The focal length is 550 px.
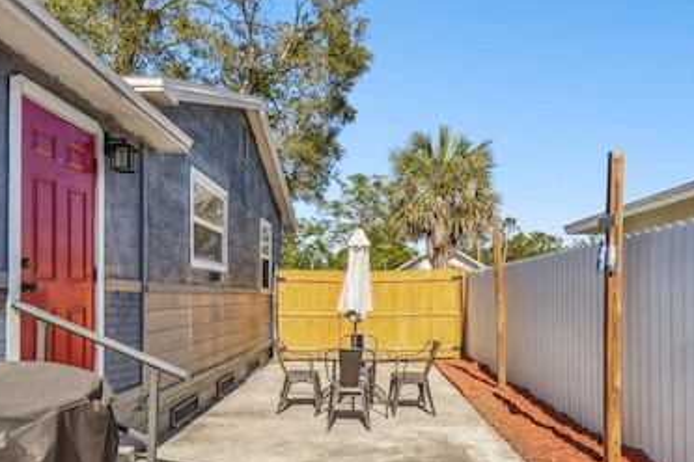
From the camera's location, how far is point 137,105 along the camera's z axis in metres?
4.77

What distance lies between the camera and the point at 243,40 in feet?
61.4

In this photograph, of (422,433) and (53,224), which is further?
(422,433)

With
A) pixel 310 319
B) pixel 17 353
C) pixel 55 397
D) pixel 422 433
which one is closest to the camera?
pixel 55 397

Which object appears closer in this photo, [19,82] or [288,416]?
[19,82]

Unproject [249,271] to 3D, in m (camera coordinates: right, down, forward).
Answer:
(-1.88, 0.80, 10.58)

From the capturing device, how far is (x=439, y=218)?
21697 mm

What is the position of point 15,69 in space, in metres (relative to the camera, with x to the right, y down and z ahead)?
(-2.21, -1.06, 3.81)

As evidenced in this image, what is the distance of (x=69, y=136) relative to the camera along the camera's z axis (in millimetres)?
4516

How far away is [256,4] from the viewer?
718 inches

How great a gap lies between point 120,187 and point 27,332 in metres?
1.91

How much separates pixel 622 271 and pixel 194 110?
5.66 metres

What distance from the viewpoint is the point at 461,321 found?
498 inches

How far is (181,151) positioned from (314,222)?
26.9 metres

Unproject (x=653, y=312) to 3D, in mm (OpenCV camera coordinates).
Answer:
(2459, 658, 4314)

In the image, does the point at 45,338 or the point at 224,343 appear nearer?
the point at 45,338

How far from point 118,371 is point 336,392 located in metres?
2.36

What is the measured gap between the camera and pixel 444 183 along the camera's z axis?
22177 mm

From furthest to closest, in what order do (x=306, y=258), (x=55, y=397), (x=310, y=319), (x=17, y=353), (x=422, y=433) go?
1. (x=306, y=258)
2. (x=310, y=319)
3. (x=422, y=433)
4. (x=17, y=353)
5. (x=55, y=397)

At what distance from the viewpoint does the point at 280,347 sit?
24.2ft

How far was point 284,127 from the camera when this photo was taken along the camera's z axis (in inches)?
758

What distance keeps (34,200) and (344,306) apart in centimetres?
622

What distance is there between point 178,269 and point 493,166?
58.5 ft
